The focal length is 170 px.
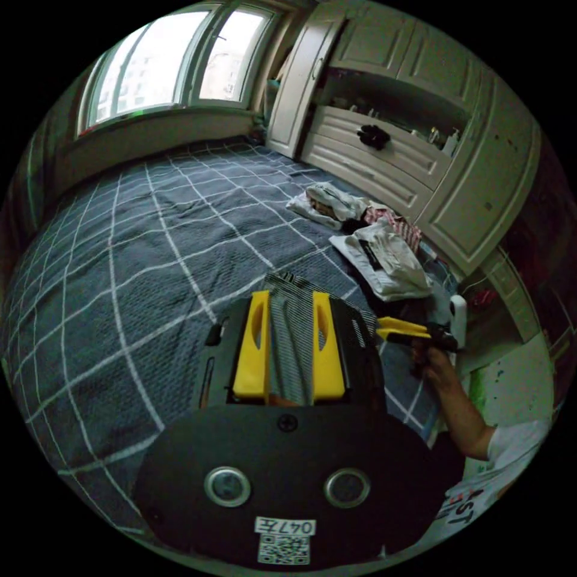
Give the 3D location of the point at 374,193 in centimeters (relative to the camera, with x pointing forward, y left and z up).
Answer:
(116.8, -69.7, 82.2)

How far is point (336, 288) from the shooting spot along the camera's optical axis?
1.897 feet

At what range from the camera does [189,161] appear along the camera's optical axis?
40.52 inches

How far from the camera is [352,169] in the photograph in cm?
116.2

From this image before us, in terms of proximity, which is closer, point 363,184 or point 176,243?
point 176,243

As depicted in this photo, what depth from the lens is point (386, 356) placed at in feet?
1.51

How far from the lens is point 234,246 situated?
57.2cm

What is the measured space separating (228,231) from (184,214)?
0.25 meters

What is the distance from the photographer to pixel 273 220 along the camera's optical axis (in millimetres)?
723

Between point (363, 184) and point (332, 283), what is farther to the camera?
point (363, 184)

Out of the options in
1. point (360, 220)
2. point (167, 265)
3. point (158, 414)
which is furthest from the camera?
point (360, 220)

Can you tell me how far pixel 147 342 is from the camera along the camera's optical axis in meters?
0.31

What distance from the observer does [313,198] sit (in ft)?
2.72

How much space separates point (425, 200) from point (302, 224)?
40.77 inches

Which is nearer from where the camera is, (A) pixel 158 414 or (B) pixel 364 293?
(A) pixel 158 414

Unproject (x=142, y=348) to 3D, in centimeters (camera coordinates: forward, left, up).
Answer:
(29.3, 34.3, -13.0)

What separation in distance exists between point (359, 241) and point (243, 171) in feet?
3.37

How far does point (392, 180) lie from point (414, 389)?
4.545ft

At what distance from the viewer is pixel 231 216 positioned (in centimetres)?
67.7

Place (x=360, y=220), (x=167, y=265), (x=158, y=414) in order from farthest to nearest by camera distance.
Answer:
(x=360, y=220)
(x=167, y=265)
(x=158, y=414)

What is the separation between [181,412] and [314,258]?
0.62 metres

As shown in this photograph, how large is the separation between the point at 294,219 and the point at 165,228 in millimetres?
572

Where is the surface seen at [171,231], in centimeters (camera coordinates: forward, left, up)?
(53.9, 46.0, 24.0)
